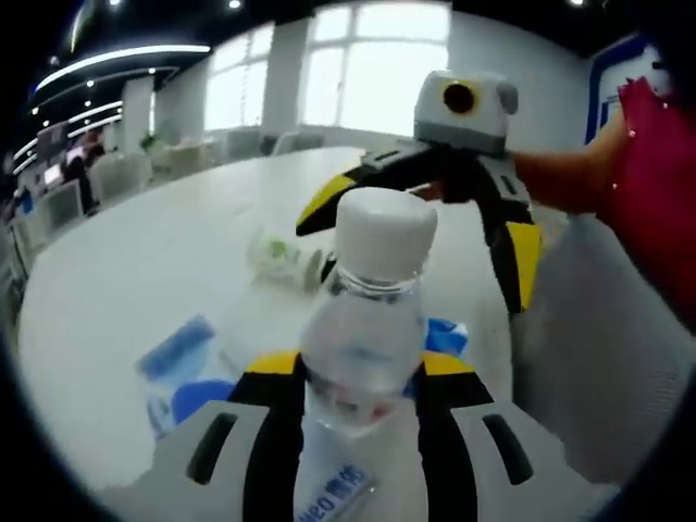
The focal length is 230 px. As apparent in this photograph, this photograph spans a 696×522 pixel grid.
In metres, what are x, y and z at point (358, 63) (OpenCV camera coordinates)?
(0.014, -2.158, 1.940)

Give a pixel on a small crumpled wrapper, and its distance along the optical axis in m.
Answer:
(277, 256), 0.262 m

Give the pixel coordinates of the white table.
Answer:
(131, 250)

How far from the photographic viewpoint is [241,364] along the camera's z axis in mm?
168

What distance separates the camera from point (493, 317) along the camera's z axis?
271mm

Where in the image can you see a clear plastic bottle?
[364,321]

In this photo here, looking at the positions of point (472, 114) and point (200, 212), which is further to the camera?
point (200, 212)

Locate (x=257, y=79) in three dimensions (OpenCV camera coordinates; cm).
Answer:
(-145.4, -255.1, 240.4)

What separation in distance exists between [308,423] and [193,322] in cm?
14.2

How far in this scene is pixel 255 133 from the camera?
219.9cm

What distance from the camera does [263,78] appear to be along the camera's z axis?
7.771 ft

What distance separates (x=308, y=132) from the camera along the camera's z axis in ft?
8.336

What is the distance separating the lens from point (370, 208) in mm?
62

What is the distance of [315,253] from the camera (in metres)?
0.275

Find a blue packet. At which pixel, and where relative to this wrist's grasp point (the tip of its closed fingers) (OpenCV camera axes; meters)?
(174, 348), offset (-0.166, 0.036, 0.026)

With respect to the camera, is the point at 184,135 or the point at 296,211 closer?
the point at 296,211

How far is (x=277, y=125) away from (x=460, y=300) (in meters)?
3.195

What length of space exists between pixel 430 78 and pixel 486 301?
295mm

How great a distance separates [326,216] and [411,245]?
0.293 feet

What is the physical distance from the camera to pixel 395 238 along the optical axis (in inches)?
2.39

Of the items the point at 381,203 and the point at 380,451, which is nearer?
the point at 381,203
